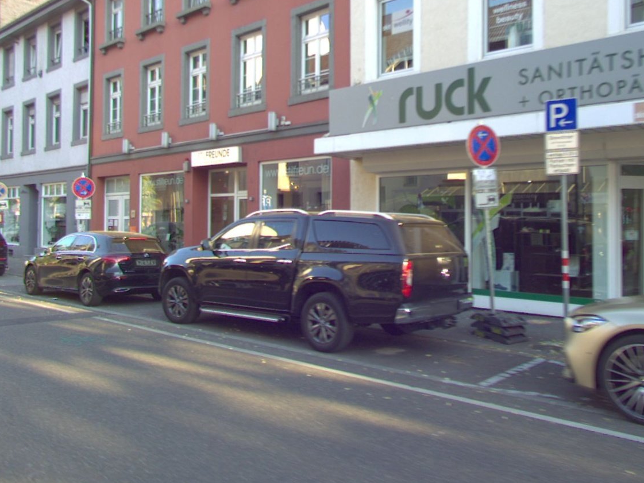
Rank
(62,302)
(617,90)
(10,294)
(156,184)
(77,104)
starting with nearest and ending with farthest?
1. (617,90)
2. (62,302)
3. (10,294)
4. (156,184)
5. (77,104)

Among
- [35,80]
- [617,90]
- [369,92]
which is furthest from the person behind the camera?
[35,80]

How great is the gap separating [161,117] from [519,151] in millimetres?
11670

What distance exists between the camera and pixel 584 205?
2254cm

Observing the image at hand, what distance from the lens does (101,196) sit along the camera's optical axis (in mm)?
20180

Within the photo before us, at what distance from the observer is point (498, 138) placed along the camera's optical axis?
26.6 feet

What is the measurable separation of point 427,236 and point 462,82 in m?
3.37

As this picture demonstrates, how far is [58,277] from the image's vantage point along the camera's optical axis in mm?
11960

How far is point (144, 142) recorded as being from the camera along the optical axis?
1790 centimetres

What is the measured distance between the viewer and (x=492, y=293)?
997cm

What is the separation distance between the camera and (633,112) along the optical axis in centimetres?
734

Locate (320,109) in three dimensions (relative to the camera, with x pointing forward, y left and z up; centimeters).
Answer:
(1288, 1, 290)

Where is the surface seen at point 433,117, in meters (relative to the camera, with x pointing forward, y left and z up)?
(9.49, -1.88, 2.03)

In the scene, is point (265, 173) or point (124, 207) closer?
point (265, 173)

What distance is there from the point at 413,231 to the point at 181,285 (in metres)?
4.12

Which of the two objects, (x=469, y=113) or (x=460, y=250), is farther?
(x=469, y=113)

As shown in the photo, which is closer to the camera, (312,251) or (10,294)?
(312,251)

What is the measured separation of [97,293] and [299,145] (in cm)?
536

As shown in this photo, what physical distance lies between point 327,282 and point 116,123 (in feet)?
47.6

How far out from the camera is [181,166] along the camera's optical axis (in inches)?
653

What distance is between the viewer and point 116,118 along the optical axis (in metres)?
19.4

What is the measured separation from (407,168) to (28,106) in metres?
19.7

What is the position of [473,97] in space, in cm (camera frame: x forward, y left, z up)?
(893, -241, 223)
